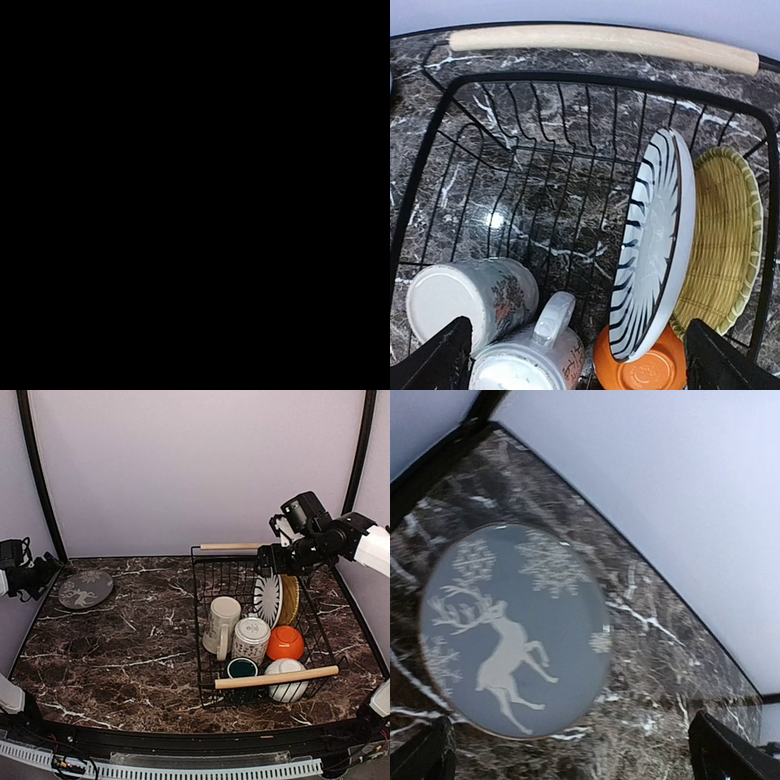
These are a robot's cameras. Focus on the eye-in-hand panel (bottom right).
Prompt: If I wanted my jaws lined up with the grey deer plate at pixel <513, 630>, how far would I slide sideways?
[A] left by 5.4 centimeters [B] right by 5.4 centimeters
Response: [A]

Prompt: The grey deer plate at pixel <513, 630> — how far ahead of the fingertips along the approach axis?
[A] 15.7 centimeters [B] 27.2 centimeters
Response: [A]

